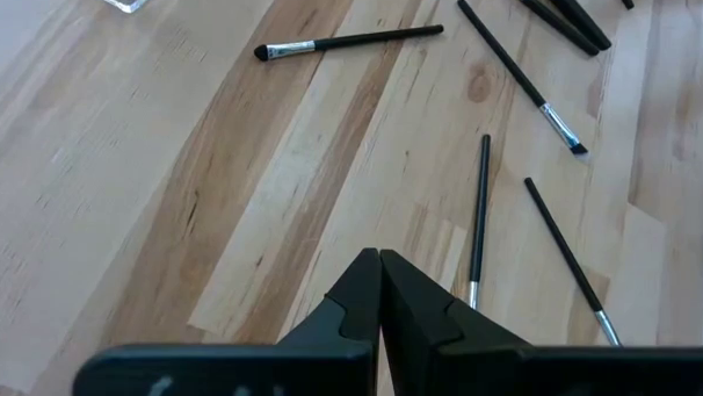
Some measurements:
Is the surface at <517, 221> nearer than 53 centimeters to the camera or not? Yes.
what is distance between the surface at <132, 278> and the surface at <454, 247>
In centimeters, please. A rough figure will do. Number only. 18
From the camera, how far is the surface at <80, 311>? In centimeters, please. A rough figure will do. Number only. 17
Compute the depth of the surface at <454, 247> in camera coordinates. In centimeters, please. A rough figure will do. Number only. 24
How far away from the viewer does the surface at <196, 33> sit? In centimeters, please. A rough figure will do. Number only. 22
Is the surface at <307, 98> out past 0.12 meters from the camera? Yes.
